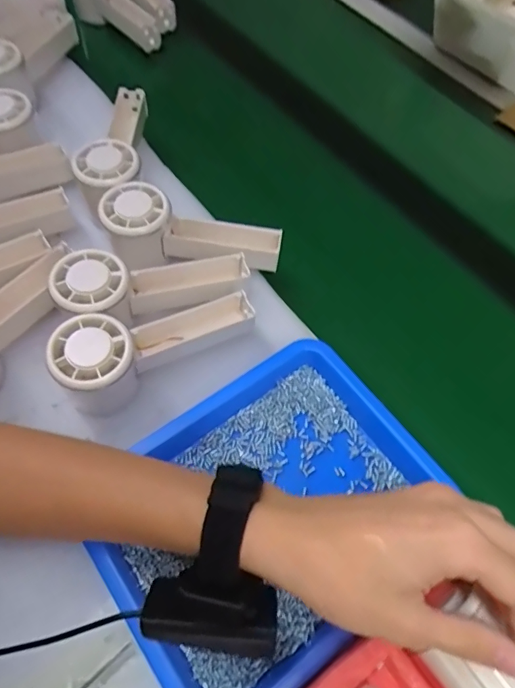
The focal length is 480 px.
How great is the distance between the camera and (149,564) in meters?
0.31

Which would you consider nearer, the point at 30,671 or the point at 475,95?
the point at 30,671

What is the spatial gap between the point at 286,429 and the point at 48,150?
332 mm

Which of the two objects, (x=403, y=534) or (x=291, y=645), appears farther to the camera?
(x=291, y=645)

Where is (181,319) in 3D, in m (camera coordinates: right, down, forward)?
(-0.059, -0.019, 0.375)

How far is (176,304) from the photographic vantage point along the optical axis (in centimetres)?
39.9

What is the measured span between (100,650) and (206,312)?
23.7 cm

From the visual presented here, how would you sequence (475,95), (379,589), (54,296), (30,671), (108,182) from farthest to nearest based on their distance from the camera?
(475,95) > (108,182) > (54,296) > (30,671) > (379,589)

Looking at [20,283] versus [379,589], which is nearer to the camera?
[379,589]

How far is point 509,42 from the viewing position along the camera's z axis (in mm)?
555

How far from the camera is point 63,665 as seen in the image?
289 millimetres

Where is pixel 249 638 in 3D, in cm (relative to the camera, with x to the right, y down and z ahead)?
(-0.4, 15.1, 24.6)

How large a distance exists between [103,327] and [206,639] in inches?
8.07

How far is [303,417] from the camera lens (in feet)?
1.22

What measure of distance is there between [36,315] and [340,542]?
285mm

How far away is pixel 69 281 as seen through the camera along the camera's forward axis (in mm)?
355

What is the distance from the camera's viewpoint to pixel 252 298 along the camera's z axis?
0.41 m

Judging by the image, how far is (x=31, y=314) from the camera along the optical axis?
1.225 ft

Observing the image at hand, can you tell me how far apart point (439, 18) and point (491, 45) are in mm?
79

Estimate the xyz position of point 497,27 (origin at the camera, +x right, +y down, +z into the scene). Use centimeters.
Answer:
(28.0, -36.9, 55.9)

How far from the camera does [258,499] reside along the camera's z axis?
249 millimetres

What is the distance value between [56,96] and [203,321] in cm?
35.2

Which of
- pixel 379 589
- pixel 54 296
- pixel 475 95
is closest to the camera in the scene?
pixel 379 589
